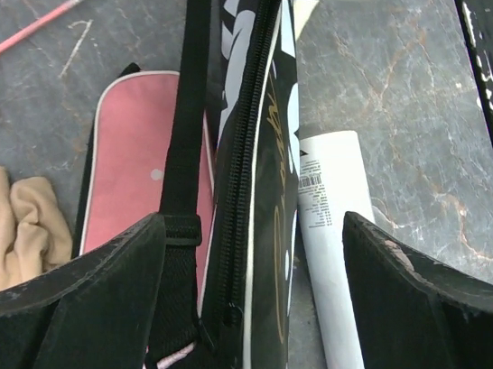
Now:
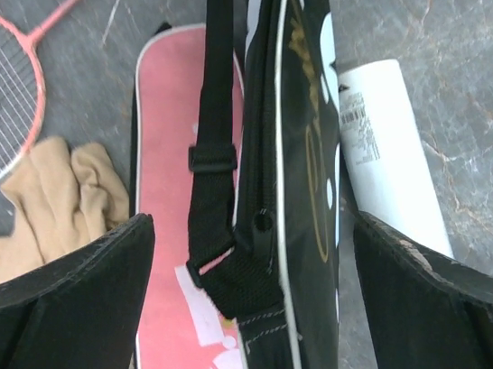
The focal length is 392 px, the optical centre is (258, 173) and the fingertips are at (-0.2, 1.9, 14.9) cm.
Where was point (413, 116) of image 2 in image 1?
[366, 183]
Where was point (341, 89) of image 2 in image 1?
[302, 155]
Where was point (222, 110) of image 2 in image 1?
[191, 177]
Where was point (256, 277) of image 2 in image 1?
out of view
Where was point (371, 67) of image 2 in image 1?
[331, 135]
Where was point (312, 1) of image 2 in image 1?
[283, 69]
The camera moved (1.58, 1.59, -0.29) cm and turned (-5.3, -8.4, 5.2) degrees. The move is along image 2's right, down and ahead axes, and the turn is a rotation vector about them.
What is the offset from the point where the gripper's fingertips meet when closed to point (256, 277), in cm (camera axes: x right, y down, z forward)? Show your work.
Match in image 1: out of view, so can't triangulate
Estimated depth ≈ 14.3 cm
Right of the camera = (x - centre x) × depth / focal length = (256 - 258) × 14.3 / 392 = -0.1 cm
Down from the camera = (y - centre y) × depth / focal length = (277 - 173) × 14.3 / 392 = 3.8 cm
Offset = (right, down, depth) - fingertips = (-0.1, 3.8, 14.3) - (-0.2, 1.9, 14.9) = (0.1, 1.9, -0.6) cm
Between the fingers? yes
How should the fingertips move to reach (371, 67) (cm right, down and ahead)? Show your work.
Match in image 1: (331, 135)
Lens distortion: small
Without the rotation = (331, 135) rotated by (5.3, 8.4, -5.2) degrees = (388, 86)
Disparity in y = 86 - 67 = 19 px
Pixels from centre = 86 - 173 = -87 px
Depth = (focal length × move down - pixels from centre × move ahead) / disparity = (392 × 1.59 - (-87) × (-0.29)) / 19 = (623.28 - 25.23) / 19 = 598.05 / 19 = 31.5 cm
Right of the camera = (x - centre x) × depth / focal length = (371 - 258) × 31.5 / 392 = 9.1 cm
Down from the camera = (y - centre y) × depth / focal length = (67 - 173) × 31.5 / 392 = -8.5 cm
Offset = (right, down, depth) - fingertips = (9.1, -8.5, 31.5) - (-0.2, 1.9, 14.9) = (9.3, -10.4, 16.6) cm
Between the fingers? no
